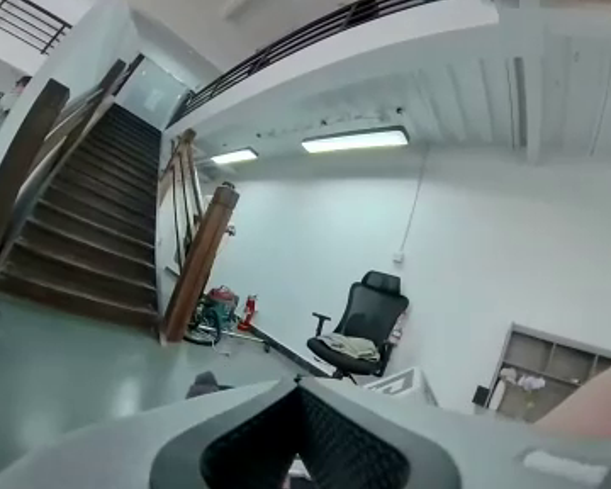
[request] Does the camera see the spot at pixel (521, 348) at a greater distance than the spot at pixel (65, 216)?
[reply] no
[request] What's the distance from my viewpoint to the spot at pixel (136, 124), in m? Leave out the unit.
[reply] 4.2
[request] Give me the range from the camera to the spot at pixel (177, 67). Answer in m. Leave out the unit.
[reply] 5.6
[request] Tell me how far into the scene the spot at pixel (442, 309) sits, measured from the camera. Answer in m. Leave out the unit.
[reply] 1.9
[request] For the log: distance between the spot at pixel (311, 124) and the spot at pixel (136, 124), in m? Leave out the unit.
[reply] 3.7
[request] Identify whichever of the spot at pixel (150, 277) and the spot at pixel (311, 124) lies farther from the camera.
[reply] spot at pixel (311, 124)
[request] Measure how far the spot at pixel (177, 67) and the spot at pixel (65, 216) are from each other. Answer in m. Leave out the unit.
[reply] 6.1
